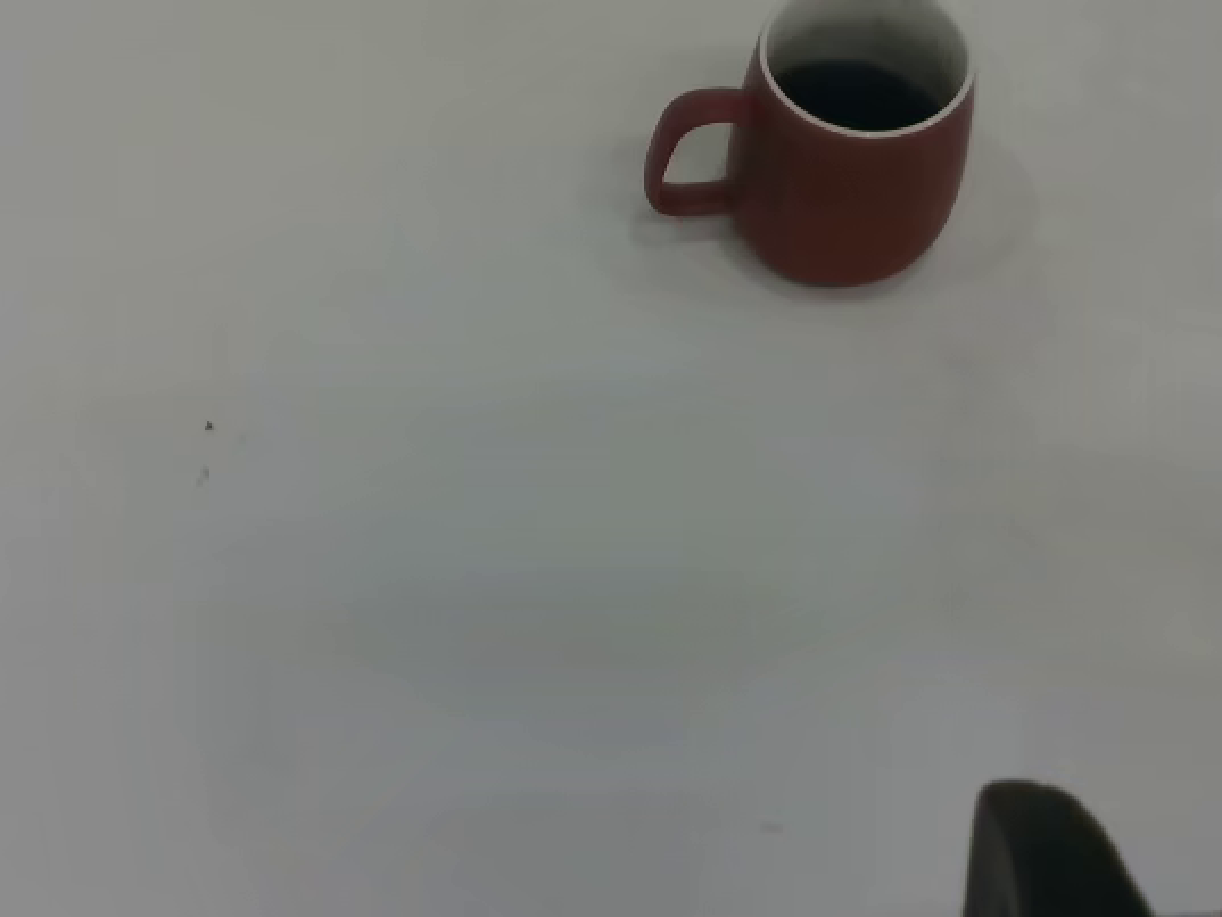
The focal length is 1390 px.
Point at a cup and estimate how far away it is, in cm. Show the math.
Location: (849, 149)
Opposite edges: (651, 143), (968, 143)
Apparent size = 968 - 651 = 317 px
Real size ≈ 12.0 cm
Depth = focal length × real size / apparent size = 1390 × 12.0 / 317 = 52.6 cm
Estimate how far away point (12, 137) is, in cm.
62.1
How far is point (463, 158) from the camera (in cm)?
61.3
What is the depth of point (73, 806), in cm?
48.9
